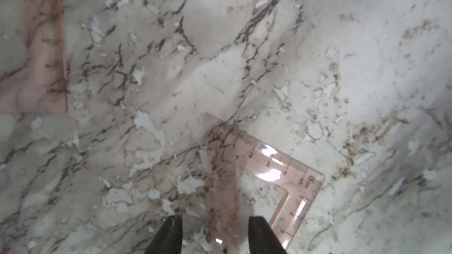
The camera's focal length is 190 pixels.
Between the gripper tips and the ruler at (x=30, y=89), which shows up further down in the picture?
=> The gripper tips are further down in the picture.
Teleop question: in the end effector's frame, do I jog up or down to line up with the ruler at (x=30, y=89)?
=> Move the gripper up.
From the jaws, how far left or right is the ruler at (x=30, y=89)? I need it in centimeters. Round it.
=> Looks like 8 centimeters left.
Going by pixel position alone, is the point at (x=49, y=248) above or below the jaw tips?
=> The point at (x=49, y=248) appears below the jaw tips in the photo.
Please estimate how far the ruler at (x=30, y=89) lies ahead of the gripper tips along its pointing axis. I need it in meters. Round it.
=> Around 0.02 meters to go.
